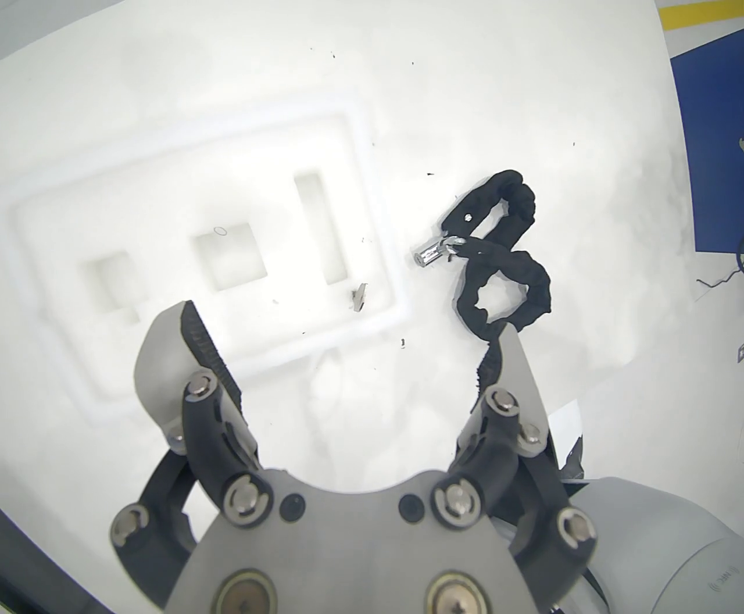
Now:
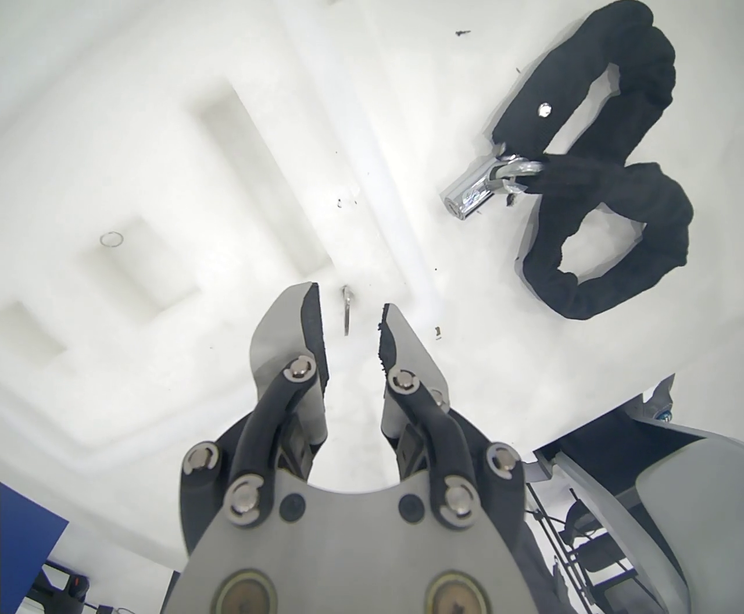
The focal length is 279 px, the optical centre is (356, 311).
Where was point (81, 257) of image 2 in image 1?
[193, 237]
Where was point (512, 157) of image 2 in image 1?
[452, 236]
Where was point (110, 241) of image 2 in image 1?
[219, 231]
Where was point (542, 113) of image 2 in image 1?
[466, 218]
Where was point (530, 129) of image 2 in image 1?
[461, 225]
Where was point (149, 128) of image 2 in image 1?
[271, 179]
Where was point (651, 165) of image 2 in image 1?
[524, 252]
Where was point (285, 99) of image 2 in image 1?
[346, 184]
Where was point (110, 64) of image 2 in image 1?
[262, 142]
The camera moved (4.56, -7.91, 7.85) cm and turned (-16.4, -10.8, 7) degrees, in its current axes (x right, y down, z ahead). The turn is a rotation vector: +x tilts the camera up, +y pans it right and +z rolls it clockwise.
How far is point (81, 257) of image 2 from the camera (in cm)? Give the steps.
Same point in image 1: (193, 237)
Lens distortion: too large to triangulate
Estimated depth ≈ 13.7 cm
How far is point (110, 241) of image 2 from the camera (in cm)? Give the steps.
Same point in image 1: (219, 231)
Lens distortion: too large to triangulate
Estimated depth ≈ 13.5 cm
